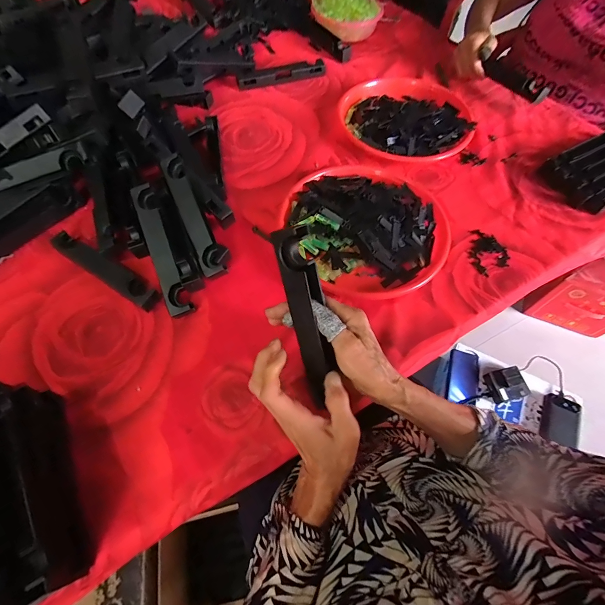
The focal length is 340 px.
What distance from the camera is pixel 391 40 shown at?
2.808ft

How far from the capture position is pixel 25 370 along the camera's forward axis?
43.8 centimetres

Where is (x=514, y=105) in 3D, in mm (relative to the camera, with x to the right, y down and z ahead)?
(439, -408, 703)

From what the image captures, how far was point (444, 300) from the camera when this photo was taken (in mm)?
482

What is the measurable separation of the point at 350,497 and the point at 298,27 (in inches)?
40.56

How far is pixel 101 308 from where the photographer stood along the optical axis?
0.482 m

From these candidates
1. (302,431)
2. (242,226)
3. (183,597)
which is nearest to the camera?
(302,431)

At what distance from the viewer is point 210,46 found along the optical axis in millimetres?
783

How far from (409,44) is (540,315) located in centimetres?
86.5

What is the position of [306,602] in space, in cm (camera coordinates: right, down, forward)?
(0.4, 27.4, 30.9)

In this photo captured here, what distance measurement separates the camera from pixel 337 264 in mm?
496

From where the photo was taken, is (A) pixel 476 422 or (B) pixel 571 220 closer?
(A) pixel 476 422

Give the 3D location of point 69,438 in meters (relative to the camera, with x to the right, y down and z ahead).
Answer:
(-0.268, 0.157, 0.390)

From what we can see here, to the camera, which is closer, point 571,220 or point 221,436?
point 221,436

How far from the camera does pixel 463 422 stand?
362mm

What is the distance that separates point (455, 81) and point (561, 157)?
0.299 meters

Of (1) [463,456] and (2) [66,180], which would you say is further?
(2) [66,180]

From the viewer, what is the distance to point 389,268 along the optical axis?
49.9 centimetres

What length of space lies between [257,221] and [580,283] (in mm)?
885

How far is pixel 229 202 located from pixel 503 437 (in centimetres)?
50.5

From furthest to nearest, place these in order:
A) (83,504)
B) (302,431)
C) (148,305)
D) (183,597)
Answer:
(183,597)
(148,305)
(83,504)
(302,431)

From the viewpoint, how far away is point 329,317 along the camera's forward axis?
330mm

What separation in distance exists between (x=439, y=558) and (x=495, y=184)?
570mm
